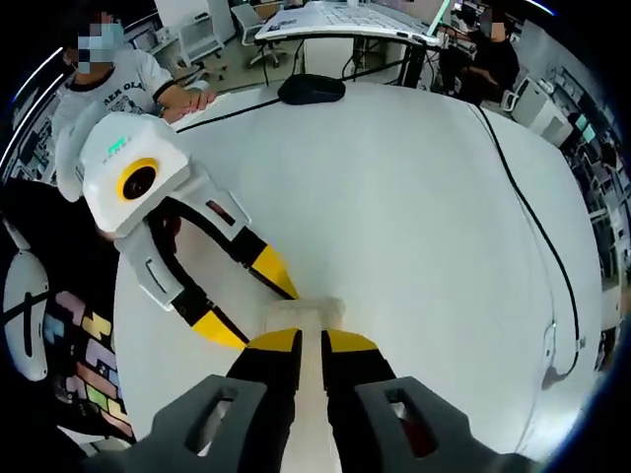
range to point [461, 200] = 190 millimetres
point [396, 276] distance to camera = 165 millimetres
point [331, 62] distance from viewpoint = 1193 millimetres
